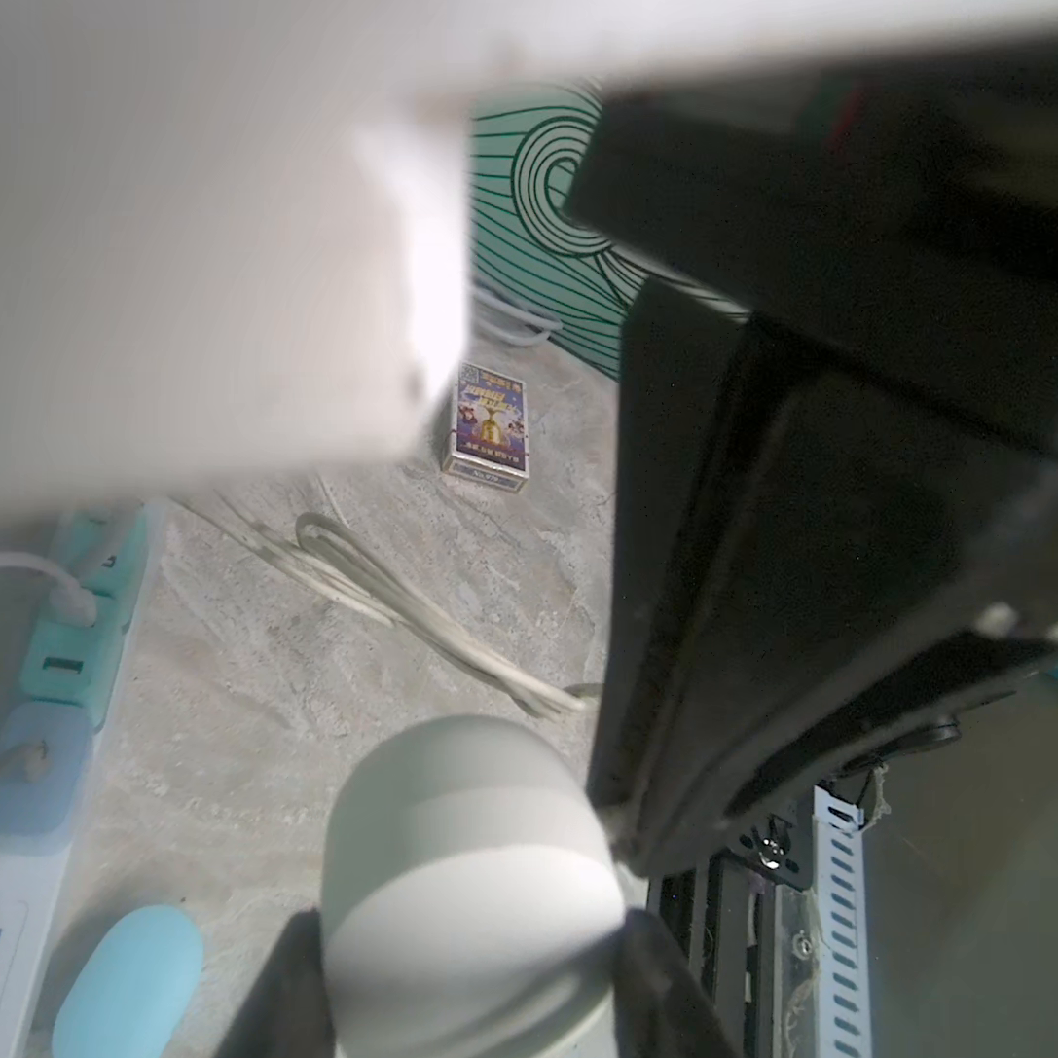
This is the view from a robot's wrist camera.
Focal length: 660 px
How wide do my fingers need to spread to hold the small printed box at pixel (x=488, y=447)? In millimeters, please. About 56mm.
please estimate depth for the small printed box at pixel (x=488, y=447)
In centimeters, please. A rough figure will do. About 45cm.
